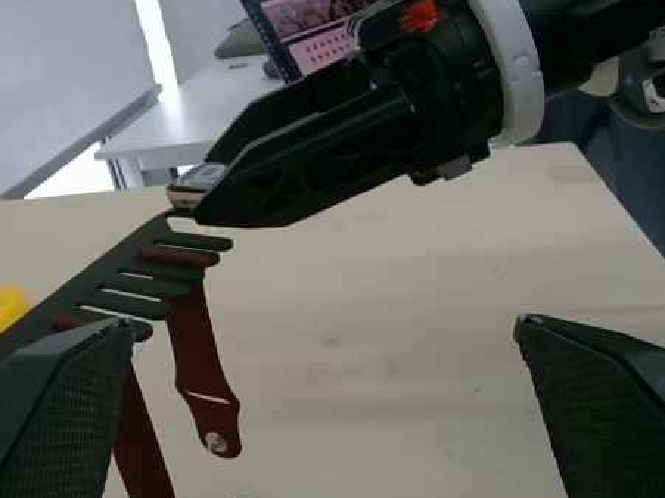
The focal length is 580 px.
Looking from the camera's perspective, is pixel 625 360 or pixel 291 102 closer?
pixel 625 360

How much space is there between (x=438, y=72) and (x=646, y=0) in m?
0.070

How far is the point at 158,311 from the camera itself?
0.158 m

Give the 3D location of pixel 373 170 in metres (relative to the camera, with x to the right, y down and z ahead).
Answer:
(0.012, -0.025, 0.187)

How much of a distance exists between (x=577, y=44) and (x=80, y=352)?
18.7 centimetres

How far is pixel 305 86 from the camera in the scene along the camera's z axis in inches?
8.86

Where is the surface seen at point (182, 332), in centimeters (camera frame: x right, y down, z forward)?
(-5.0, 2.8, 18.5)

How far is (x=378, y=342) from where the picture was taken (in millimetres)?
418

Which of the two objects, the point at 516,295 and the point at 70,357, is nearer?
the point at 70,357

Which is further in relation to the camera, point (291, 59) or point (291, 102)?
point (291, 59)

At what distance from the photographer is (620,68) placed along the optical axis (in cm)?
22.1

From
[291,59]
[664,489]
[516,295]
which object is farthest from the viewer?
[291,59]

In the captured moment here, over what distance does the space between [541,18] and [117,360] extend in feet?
0.582

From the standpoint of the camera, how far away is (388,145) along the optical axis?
18.4cm

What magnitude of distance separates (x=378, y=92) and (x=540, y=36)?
6.1 cm

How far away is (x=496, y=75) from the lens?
19.1 cm

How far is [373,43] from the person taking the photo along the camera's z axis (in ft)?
0.608

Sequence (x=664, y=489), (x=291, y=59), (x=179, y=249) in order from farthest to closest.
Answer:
(x=291, y=59) → (x=179, y=249) → (x=664, y=489)

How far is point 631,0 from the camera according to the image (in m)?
0.191

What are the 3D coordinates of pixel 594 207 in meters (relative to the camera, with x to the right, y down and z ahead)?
(0.241, -0.038, 0.556)

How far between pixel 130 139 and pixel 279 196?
41.51 inches

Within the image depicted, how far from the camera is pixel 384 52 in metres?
0.187

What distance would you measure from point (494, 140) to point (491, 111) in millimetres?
16
